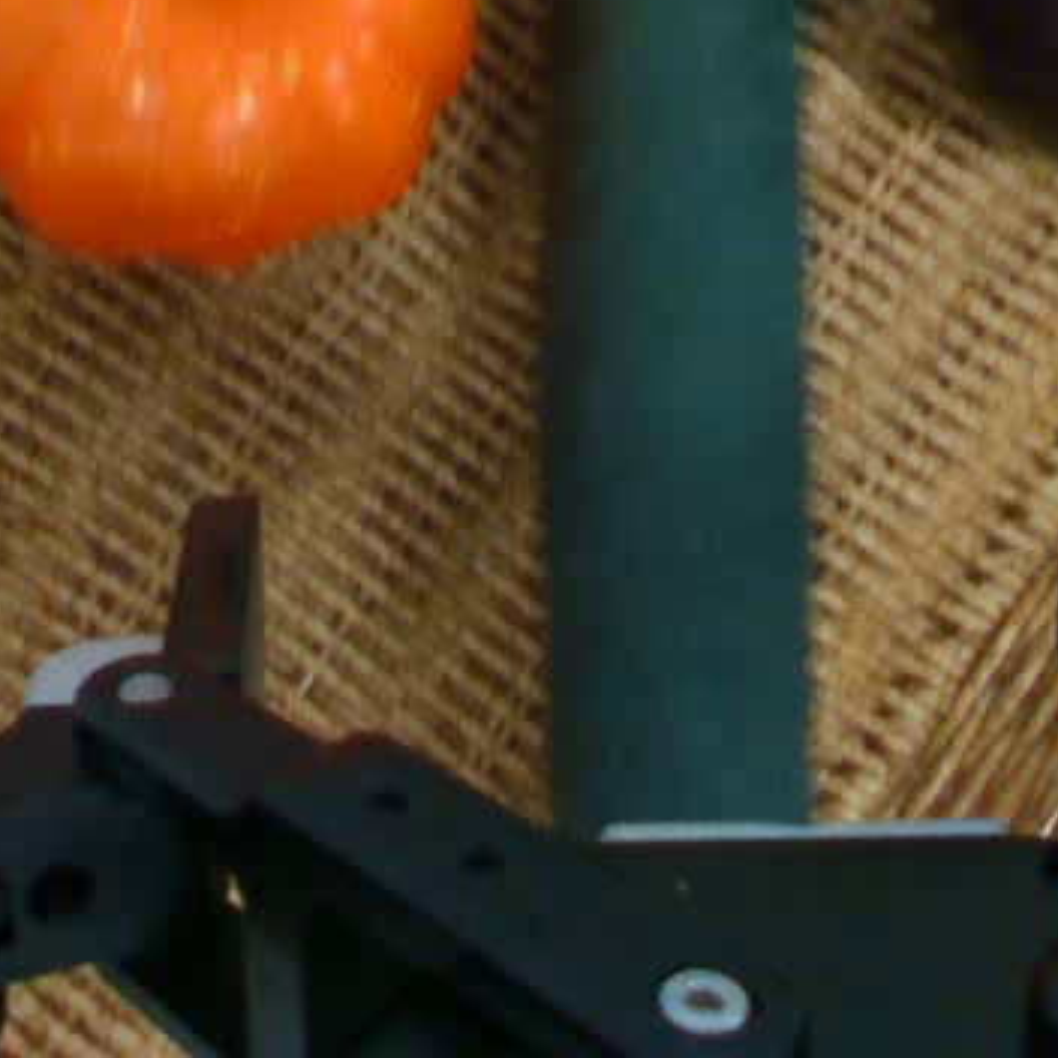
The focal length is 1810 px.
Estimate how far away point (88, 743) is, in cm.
13.3
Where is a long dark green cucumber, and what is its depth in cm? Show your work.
Position in the image: (671, 359)
Edges: (547, 248), (800, 247)
Apparent size = √((800 - 547)² + (248 - 247)²) = 253 px
True size ≈ 3.4 cm
Distance = focal length · true size / apparent size = 1810 · 3.4 / 253 = 24.3 cm
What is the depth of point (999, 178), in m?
0.294
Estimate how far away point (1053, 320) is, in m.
0.291
